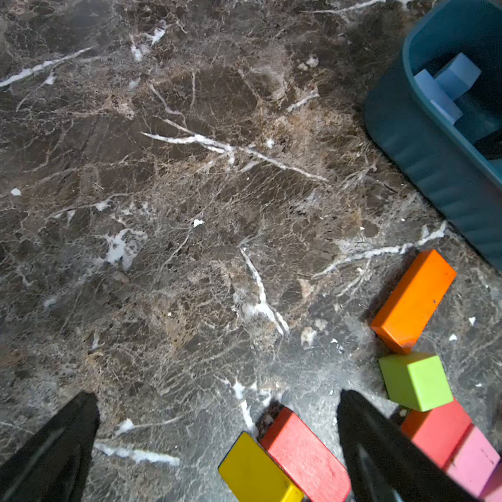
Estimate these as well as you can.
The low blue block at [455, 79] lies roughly 370 millimetres from the fingertips.
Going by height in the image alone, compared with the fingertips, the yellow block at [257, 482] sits lower.
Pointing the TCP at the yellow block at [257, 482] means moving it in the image down.
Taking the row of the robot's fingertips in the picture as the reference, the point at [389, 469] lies below it.
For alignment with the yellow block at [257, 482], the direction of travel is right.
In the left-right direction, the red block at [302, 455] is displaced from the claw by 59 millimetres right.
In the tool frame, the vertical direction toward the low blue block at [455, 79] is up.
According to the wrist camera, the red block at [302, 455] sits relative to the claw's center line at 114 millimetres down.
